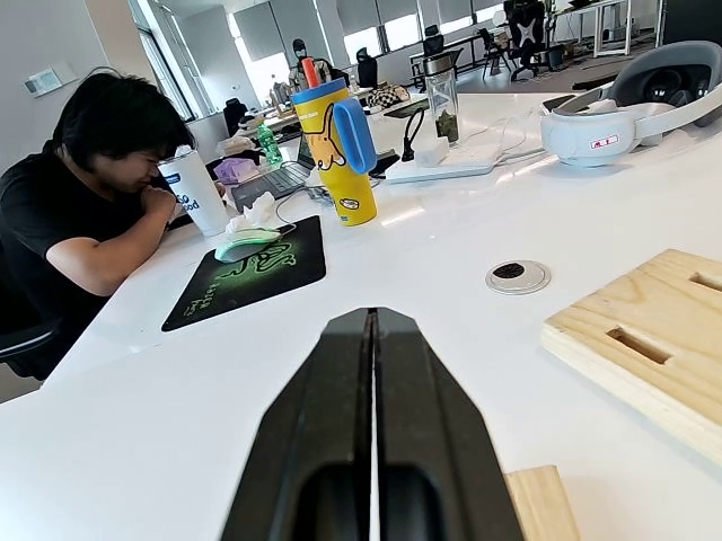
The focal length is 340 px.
The z-distance from the camera to pixel (561, 516) is 15.6cm.
Of pixel (674, 389) and pixel (617, 203), the one with the larger depth is pixel (617, 203).
Comparing pixel (703, 179) with pixel (608, 404), the object at greater depth is pixel (703, 179).
